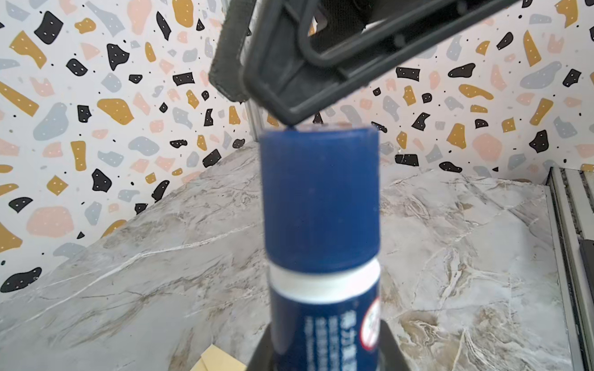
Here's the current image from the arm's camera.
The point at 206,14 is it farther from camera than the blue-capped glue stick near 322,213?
Yes.
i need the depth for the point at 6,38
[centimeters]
47 centimeters.
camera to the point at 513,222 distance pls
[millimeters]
443 millimeters.
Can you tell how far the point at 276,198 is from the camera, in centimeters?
6 centimeters.
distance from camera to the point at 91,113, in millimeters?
574 millimeters.
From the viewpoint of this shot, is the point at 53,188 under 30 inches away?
Yes.
